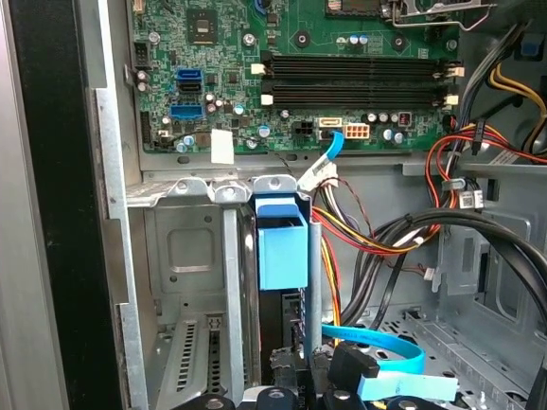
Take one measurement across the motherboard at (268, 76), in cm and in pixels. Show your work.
Real size ≈ 23.9 cm
Edge pixels: (134, 76), (456, 76)
Apparent size = 456 − 134 = 322 px
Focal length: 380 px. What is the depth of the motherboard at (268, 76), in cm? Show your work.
Depth = focal length × real size ÷ apparent size = 380 × 23.9 ÷ 322 = 28.2 cm
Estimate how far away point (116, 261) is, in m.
0.137
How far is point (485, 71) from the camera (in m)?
0.287
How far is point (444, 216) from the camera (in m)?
0.258
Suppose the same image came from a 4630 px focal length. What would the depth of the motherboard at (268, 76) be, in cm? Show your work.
Depth = focal length × real size ÷ apparent size = 4630 × 23.9 ÷ 322 = 343.7 cm
